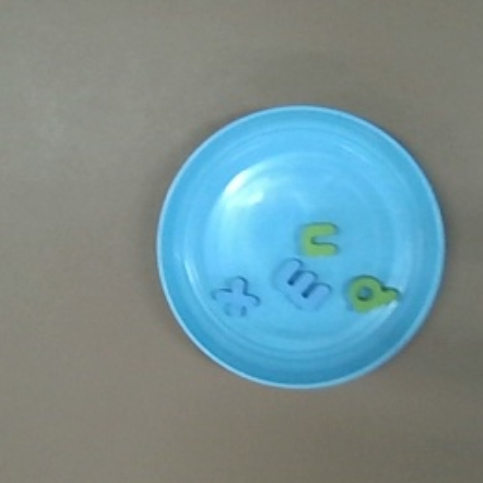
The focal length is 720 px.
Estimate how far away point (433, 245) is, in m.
0.499
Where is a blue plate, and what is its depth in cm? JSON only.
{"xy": [302, 230], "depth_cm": 52.4}
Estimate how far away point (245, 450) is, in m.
0.557
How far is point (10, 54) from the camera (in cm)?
53.2
